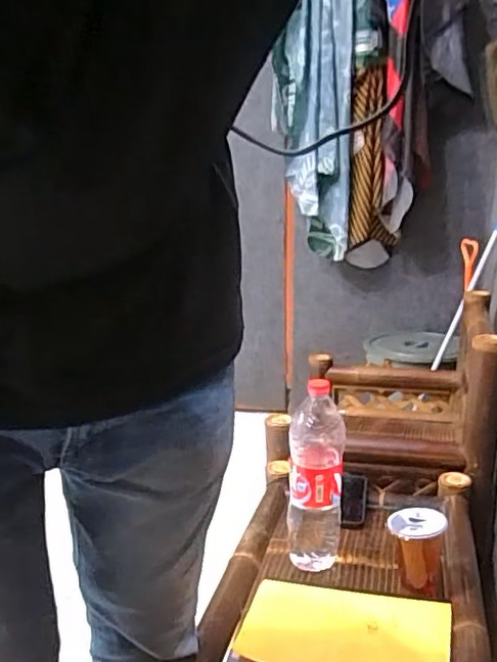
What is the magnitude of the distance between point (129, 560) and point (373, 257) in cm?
190.1

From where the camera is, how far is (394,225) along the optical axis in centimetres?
219.2

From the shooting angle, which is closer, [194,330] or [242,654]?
[194,330]

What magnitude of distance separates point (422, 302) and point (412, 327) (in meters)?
0.095

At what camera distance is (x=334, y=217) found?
2.218m

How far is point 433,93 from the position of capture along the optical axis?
205.9 cm

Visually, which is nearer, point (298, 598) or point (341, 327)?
point (298, 598)

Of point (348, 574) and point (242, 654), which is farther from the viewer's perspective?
point (348, 574)

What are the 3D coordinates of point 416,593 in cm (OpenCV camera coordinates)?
(26.4, 41.0, 90.0)

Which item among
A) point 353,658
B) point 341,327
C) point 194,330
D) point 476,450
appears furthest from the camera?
point 341,327

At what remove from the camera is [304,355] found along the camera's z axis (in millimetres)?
2501

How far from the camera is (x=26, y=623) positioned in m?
0.581

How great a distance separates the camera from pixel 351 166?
2.176 m

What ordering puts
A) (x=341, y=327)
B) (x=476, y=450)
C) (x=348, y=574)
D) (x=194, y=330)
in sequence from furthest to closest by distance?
(x=341, y=327)
(x=476, y=450)
(x=348, y=574)
(x=194, y=330)

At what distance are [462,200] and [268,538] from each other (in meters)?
1.608

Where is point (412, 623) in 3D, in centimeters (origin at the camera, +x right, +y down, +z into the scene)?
(23.5, 41.8, 81.2)

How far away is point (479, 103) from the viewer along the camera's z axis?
2.139 meters

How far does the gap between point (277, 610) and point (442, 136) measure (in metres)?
1.752

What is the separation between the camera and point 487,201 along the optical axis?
2.201 meters

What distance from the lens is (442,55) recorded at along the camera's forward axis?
203.5cm

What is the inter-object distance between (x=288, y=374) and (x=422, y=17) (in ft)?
4.068

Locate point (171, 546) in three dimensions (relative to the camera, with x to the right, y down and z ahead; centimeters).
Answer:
(-8.3, 23.3, 65.4)

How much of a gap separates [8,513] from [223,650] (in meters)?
0.417
